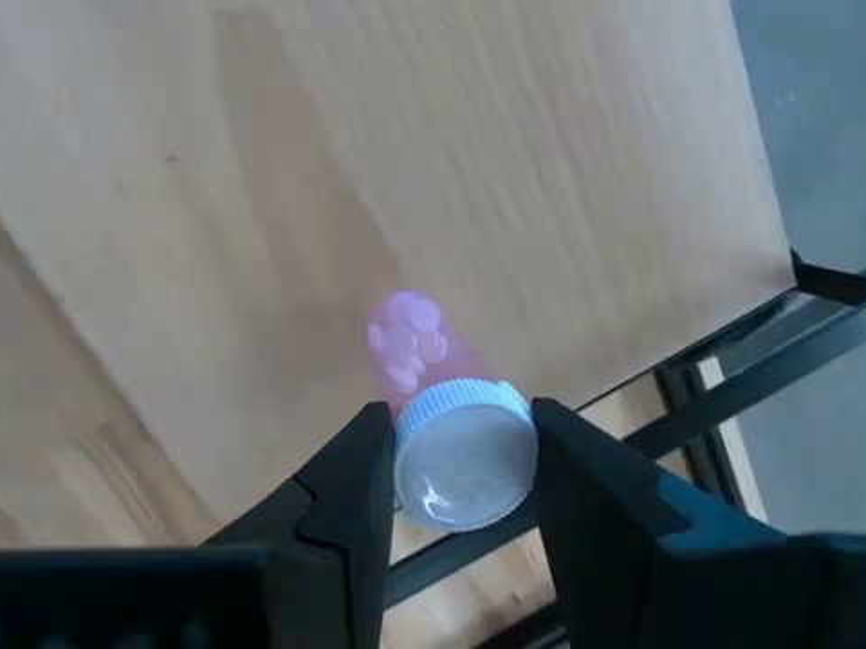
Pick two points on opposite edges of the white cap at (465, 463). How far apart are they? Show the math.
Actual size ≈ 2.6 cm
Edge pixels: (465, 379), (465, 530)
Size in the image = 530 − 379 = 151 px
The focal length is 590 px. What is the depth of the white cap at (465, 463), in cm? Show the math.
Depth = focal length × actual size / size in the image = 590 × 2.6 / 151 = 10.2 cm
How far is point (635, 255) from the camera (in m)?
0.18
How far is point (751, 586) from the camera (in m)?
0.05
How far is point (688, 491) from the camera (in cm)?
7.1
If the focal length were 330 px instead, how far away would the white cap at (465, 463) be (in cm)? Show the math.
Depth = focal length × actual size / size in the image = 330 × 2.6 / 151 = 5.7 cm
